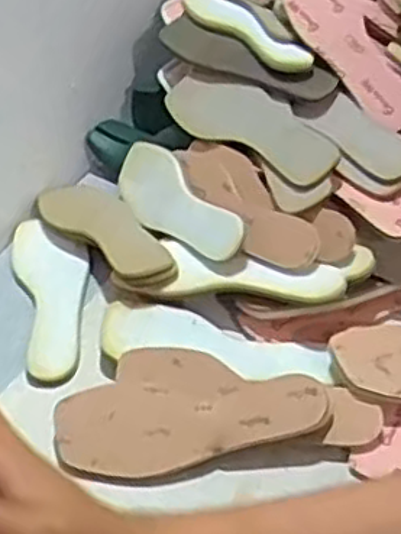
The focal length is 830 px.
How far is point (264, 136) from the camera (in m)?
0.91
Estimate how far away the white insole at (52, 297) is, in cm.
91.2
